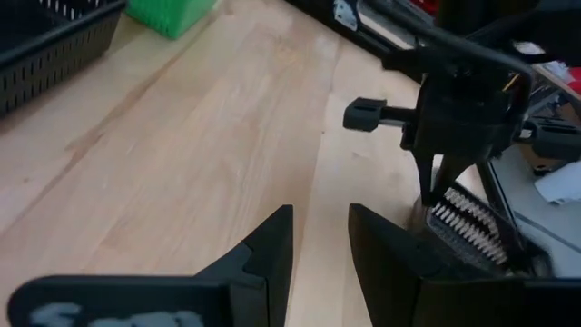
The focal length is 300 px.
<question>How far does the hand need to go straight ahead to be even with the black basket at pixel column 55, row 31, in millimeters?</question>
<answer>129 millimetres.</answer>
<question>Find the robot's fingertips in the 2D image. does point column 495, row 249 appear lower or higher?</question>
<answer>Lower.</answer>
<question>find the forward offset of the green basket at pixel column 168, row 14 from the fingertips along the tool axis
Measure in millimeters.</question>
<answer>249 millimetres.</answer>
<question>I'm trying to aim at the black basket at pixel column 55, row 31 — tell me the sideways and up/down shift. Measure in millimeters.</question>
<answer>Left 177 millimetres / up 73 millimetres.</answer>
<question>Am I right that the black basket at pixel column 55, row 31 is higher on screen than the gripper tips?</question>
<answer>Yes.</answer>
